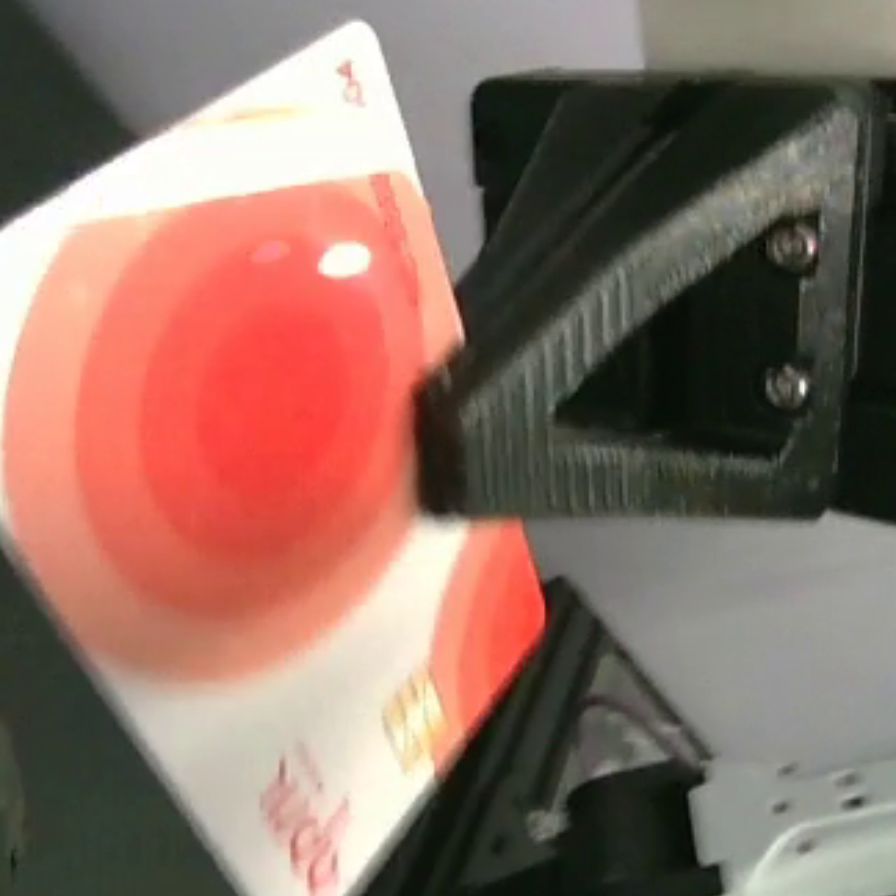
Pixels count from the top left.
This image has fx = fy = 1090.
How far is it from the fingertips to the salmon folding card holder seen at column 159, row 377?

The salmon folding card holder seen at column 159, row 377 is located 1.8 inches from the end effector's fingertips.

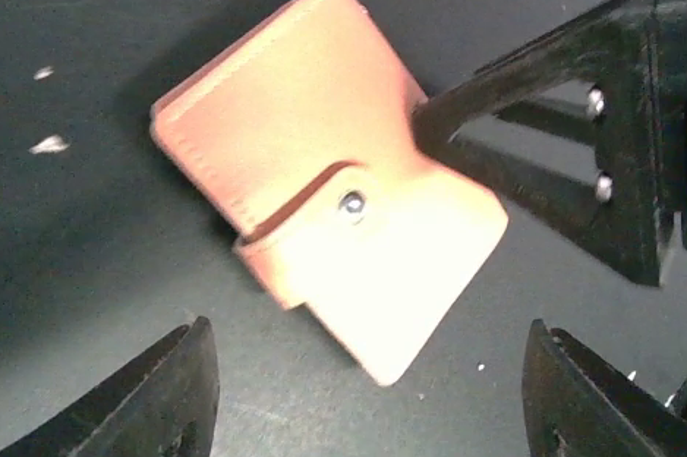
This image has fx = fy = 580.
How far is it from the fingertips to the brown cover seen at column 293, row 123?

The brown cover seen at column 293, row 123 is located 3.1 inches from the end effector's fingertips.

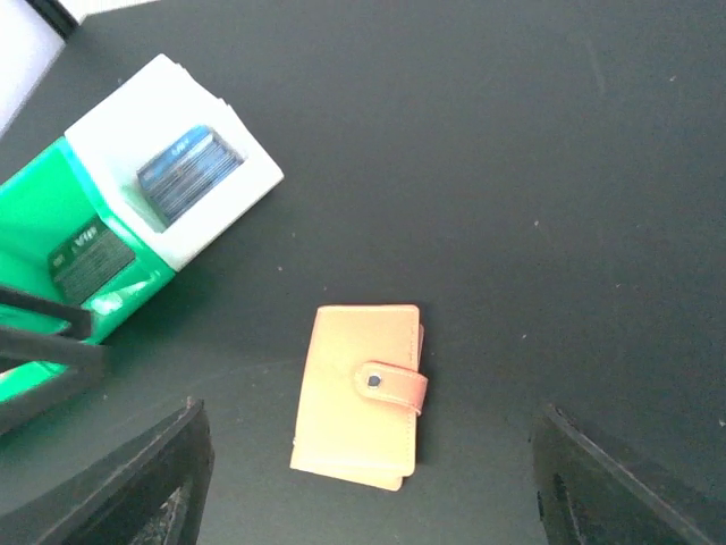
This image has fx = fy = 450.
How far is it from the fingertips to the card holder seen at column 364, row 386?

The card holder seen at column 364, row 386 is located 7.3 inches from the end effector's fingertips.

